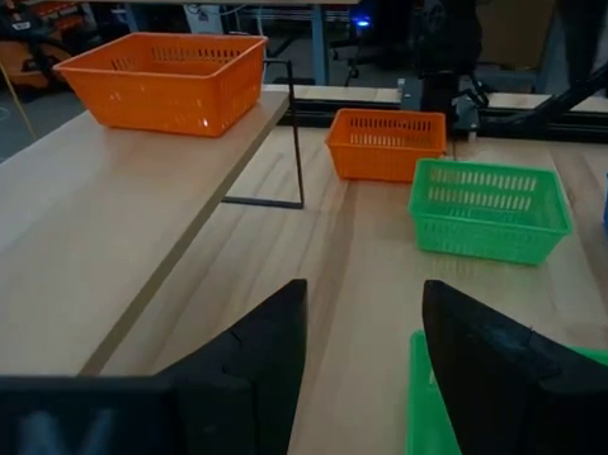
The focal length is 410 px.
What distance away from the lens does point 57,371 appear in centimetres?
19.0

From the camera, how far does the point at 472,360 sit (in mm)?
76

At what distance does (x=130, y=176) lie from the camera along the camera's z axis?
1.046 ft

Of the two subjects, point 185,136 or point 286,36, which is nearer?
point 185,136

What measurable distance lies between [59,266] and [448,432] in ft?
0.900

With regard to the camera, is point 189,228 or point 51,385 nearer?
point 51,385

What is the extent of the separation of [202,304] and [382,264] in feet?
0.594

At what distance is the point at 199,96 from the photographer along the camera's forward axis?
32.9 centimetres

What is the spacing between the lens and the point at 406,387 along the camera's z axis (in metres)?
0.311

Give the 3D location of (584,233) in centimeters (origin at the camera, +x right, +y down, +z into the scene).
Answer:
(31.1, 0.7, 43.0)

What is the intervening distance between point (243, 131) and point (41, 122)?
10.428 feet

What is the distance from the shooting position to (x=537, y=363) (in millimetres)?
61

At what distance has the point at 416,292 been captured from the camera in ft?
1.262

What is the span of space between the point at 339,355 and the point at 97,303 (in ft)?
0.631

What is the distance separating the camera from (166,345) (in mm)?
361

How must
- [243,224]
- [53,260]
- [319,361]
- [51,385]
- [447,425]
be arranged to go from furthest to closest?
[243,224], [319,361], [447,425], [53,260], [51,385]

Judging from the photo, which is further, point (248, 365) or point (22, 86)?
point (22, 86)

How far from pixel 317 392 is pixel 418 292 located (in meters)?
0.137

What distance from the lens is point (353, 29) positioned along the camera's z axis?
130.70 inches

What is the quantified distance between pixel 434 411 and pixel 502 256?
18.4 centimetres

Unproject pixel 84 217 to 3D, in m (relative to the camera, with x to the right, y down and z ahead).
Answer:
(-0.145, -0.007, 0.283)

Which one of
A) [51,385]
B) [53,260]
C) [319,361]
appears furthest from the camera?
[319,361]

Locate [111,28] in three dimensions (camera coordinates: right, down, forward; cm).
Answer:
(-162.9, -169.2, 361.6)
